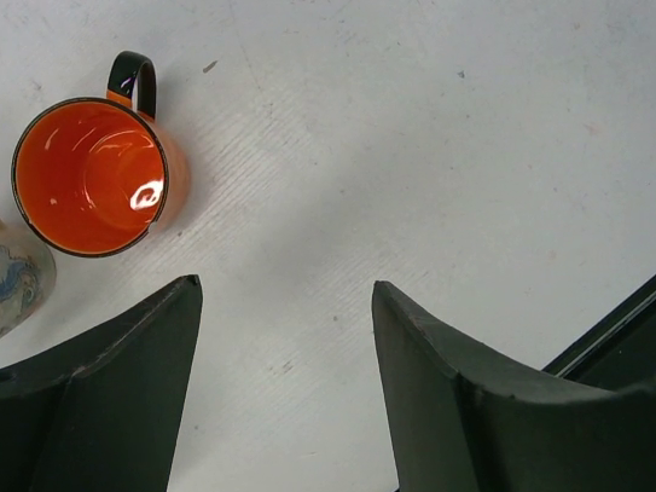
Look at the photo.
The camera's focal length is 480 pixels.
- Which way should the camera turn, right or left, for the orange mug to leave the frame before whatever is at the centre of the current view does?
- right
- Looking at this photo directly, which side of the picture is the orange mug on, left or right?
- left
